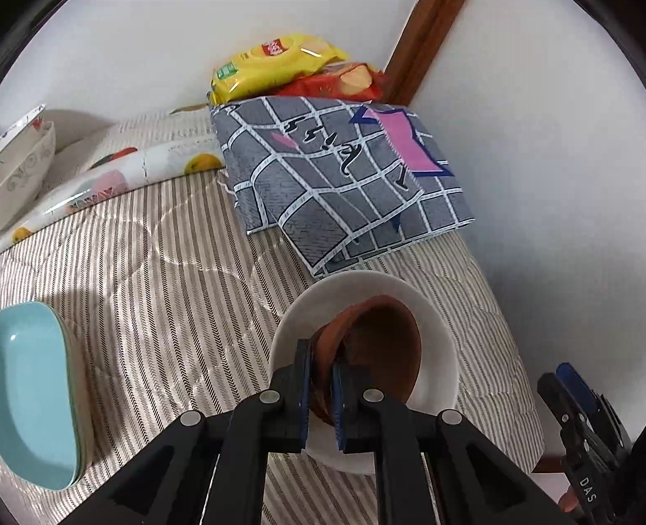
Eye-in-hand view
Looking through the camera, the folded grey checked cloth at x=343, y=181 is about 226 millimetres away.
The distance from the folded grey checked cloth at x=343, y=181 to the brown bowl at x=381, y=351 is 156 millimetres.
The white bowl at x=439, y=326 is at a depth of 157 millimetres.
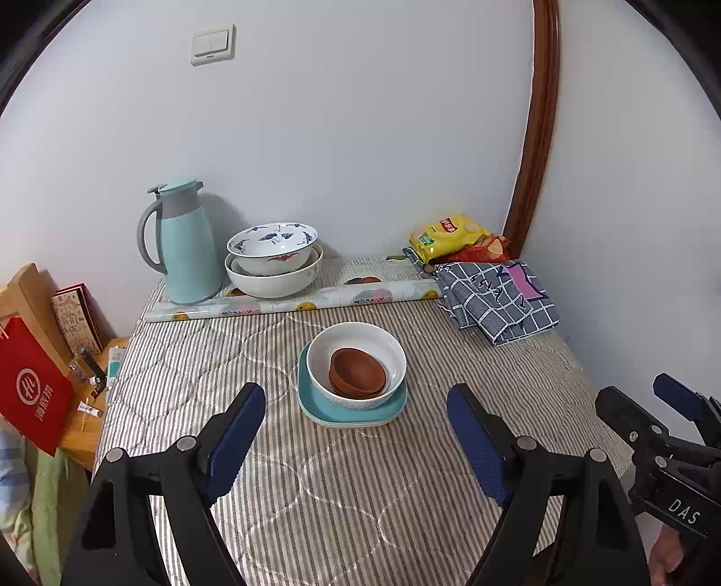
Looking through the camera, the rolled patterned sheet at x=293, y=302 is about 492 millimetres away.
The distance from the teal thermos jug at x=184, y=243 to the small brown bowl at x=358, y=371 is 377 millimetres.
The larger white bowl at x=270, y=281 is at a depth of 446 millimetres.
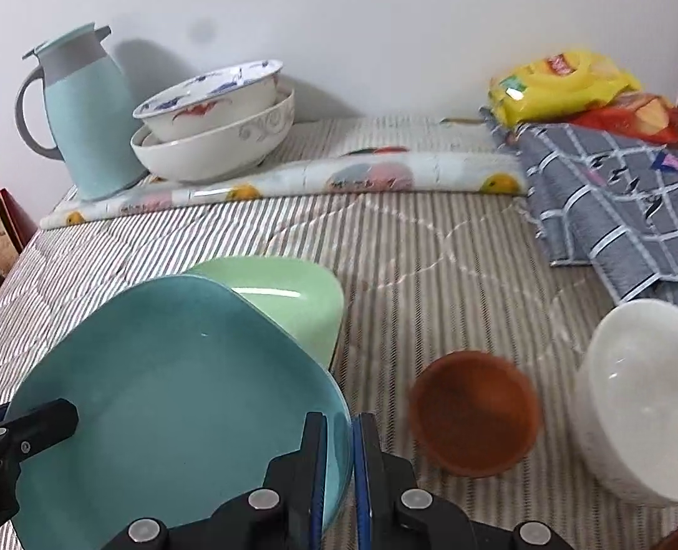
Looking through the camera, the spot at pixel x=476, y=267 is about 285 millimetres away.
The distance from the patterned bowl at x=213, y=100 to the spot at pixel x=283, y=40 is 177 millimetres.
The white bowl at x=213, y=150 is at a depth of 344 millimetres.
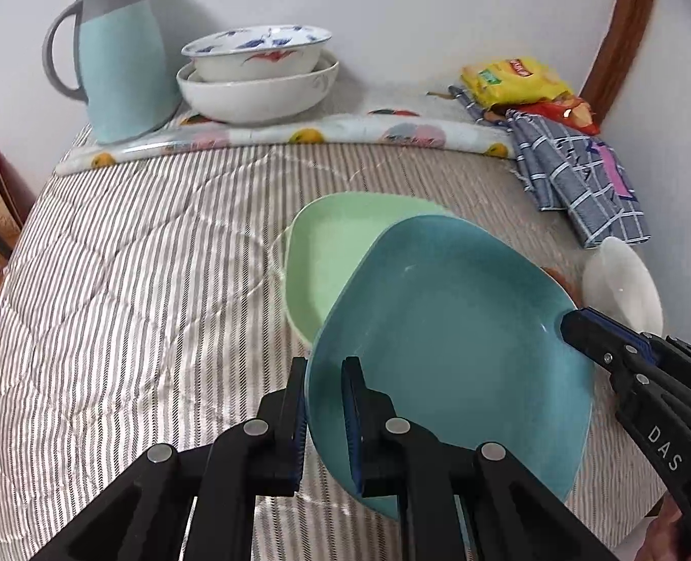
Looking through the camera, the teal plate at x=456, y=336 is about 155 millimetres away.
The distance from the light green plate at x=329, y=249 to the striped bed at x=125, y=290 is 171 millimetres.
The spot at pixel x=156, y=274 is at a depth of 221 millimetres.
